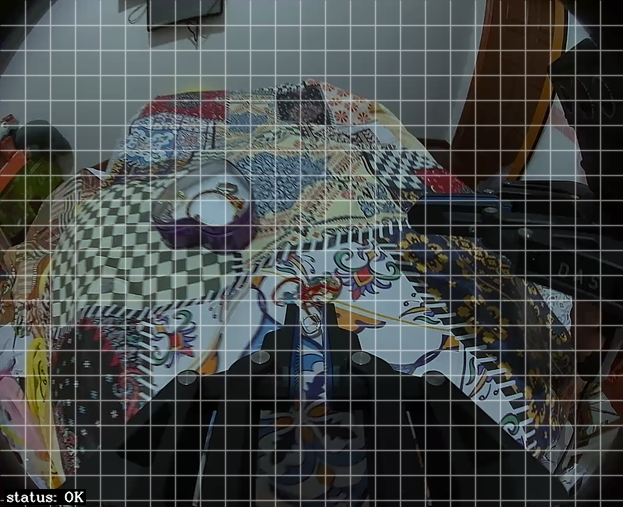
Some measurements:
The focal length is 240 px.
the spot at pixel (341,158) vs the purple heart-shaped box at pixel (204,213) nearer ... The purple heart-shaped box at pixel (204,213).
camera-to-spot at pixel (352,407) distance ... 66 mm.
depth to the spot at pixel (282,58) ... 1017 mm.
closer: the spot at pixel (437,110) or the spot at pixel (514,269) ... The spot at pixel (514,269).
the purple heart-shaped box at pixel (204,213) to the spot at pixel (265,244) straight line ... 65 mm.
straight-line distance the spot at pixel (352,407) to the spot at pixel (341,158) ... 251 mm.
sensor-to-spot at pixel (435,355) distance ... 111 mm.
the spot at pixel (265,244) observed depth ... 190 mm.
